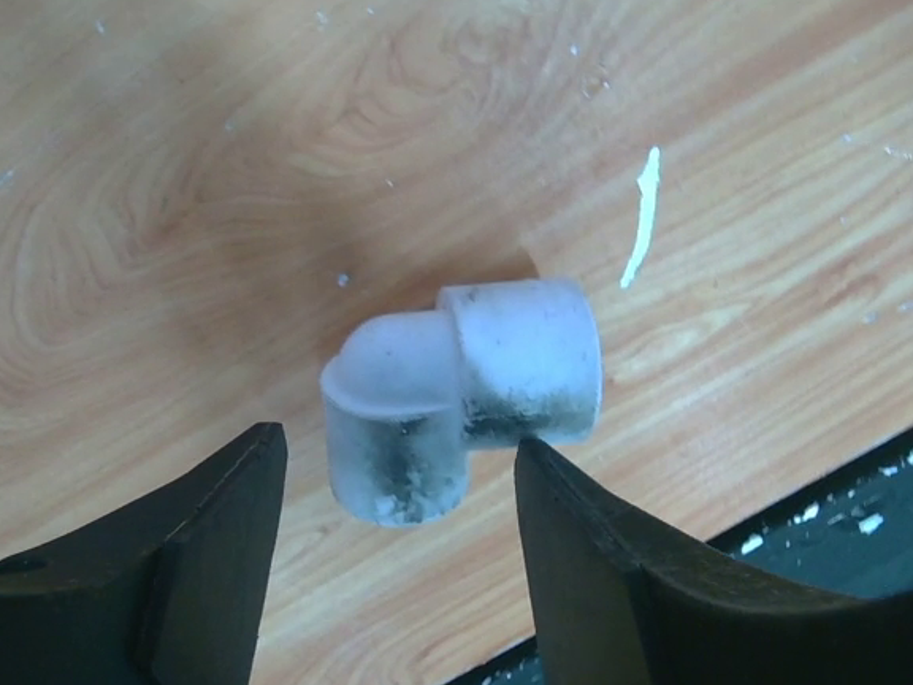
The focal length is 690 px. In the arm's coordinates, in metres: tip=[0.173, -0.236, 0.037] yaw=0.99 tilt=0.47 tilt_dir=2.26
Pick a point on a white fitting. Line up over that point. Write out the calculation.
White fitting: pixel (466, 376)
Where the gripper would land: (398, 448)
Offset right in the picture ≈ 0.012 m
Offset up in the picture ≈ 0.020 m
Picture right, in the arm's axes = (cos(yaw), sin(yaw)) = (cos(0.99), sin(0.99)) = (0.549, 0.836)
Picture up, in the arm's axes = (-sin(yaw), cos(yaw)) = (-0.836, 0.549)
Move = offset right * picture right + offset up * picture up = 0.012 * (0.549, 0.836) + 0.020 * (-0.836, 0.549) = (-0.010, 0.021) m
Goal = tip + move = (0.173, -0.236) + (-0.010, 0.021) = (0.163, -0.215) m
Distance to move = sqrt((-0.010)^2 + 0.021^2) = 0.023 m
Lined up before the move (within 0.02 m)? 0.023 >= 0.02, so no
